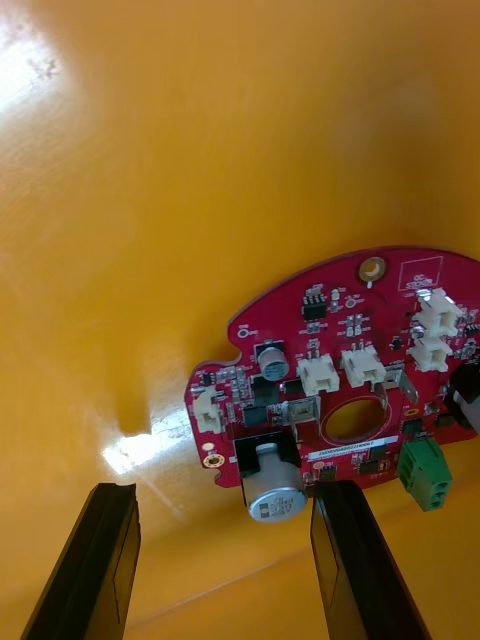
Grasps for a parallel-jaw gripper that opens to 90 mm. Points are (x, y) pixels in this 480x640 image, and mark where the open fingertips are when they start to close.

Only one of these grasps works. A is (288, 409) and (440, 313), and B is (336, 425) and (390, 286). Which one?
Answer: B

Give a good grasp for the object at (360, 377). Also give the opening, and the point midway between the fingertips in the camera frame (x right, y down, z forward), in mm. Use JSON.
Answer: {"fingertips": [[312, 406], [335, 323]], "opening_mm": 26, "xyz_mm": [22, 14, 95]}

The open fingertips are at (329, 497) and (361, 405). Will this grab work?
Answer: No

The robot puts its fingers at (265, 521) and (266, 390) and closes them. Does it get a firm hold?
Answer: Yes

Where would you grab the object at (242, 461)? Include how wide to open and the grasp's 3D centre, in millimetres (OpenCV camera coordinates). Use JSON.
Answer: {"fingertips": [[200, 482], [337, 447]], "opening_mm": 40, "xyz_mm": [11, 43, 110]}

